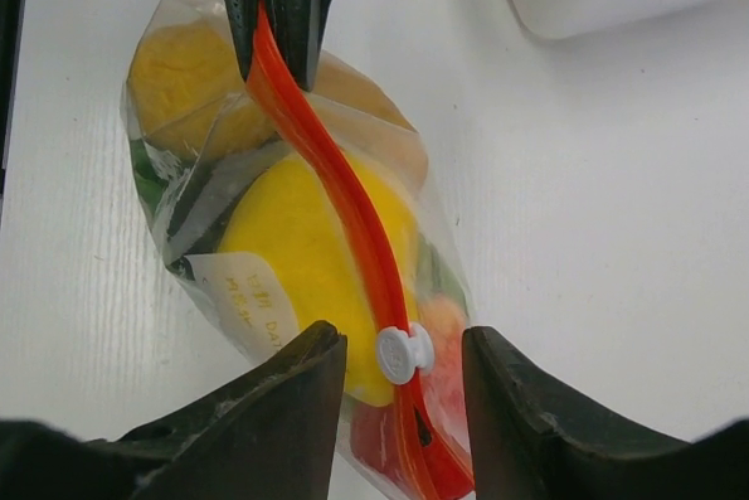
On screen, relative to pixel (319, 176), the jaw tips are lower.
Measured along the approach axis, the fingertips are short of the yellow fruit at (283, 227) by 0.029 m.
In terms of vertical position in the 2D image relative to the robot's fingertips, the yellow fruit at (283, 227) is further up.
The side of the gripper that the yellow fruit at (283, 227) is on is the left.
